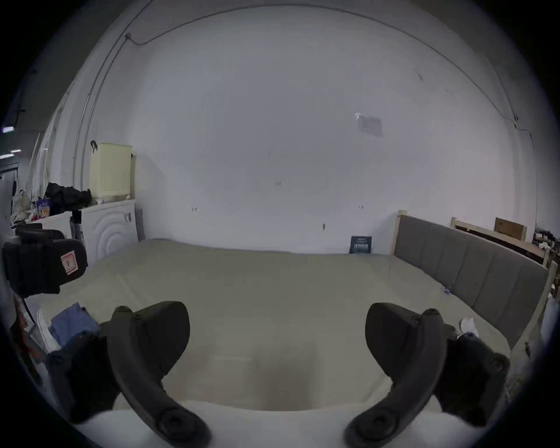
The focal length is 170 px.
Let me know the depth of pixel 396,206. Report lengths in mm. No need to be exact. 1078
does pixel 321,207 sit further than 560 mm away from the lens
Return a boolean. True
is pixel 288,148 closer than 2100 mm to the camera
Return a boolean. True
I want to know how far pixel 315,233 is from the camera. Report lengths in mm. No need to be exact. 1145
Need depth of pixel 175,220 from the camera. Report lengths in mm. No need to be exact. 1181
Checking: how far is pixel 235,88 from my camera right now in mm? No need to be exact. 972
